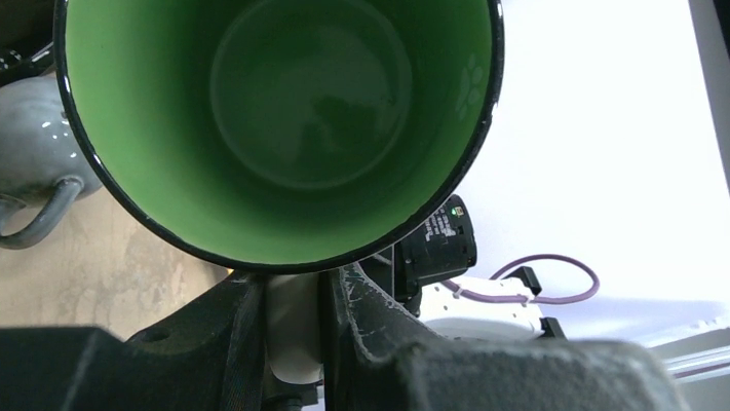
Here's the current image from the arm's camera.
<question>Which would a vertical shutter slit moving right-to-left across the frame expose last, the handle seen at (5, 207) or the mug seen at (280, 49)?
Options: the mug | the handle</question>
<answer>the handle</answer>
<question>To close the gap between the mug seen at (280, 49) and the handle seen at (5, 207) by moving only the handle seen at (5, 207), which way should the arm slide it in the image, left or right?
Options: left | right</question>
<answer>right</answer>
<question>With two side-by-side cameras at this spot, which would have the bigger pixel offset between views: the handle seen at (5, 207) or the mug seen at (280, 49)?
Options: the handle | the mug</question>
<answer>the mug</answer>
